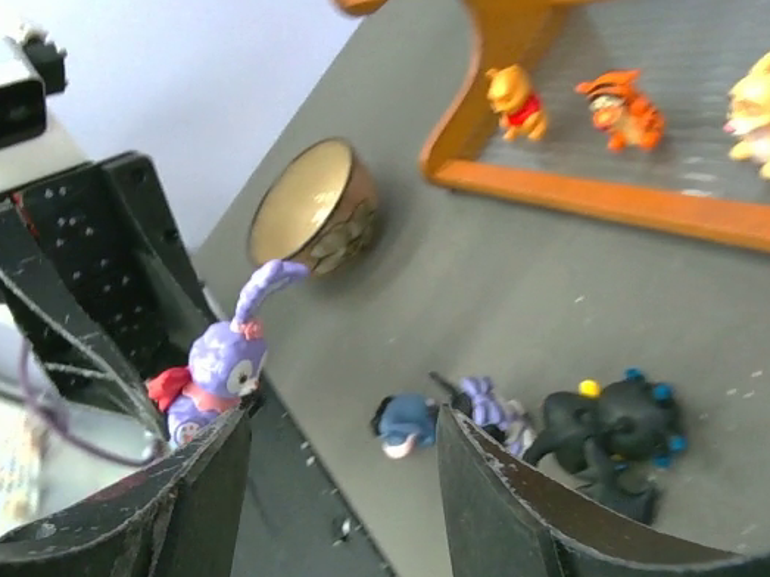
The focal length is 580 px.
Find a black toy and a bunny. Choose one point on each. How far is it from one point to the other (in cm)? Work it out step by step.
Black toy: pixel (598, 430), depth ≈ 26.0 cm
Bunny: pixel (196, 393), depth ≈ 24.0 cm
Offset in the image plane ≈ 17.7 cm
Depth offset = 26.0 - 24.0 = 2.0 cm
Straight-line distance = √(offset in the image plane² + depth offset²) = √(17.7² + 2.0²) = 17.8 cm
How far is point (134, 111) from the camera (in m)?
0.72
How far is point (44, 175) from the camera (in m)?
0.27
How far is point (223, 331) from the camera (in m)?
0.23
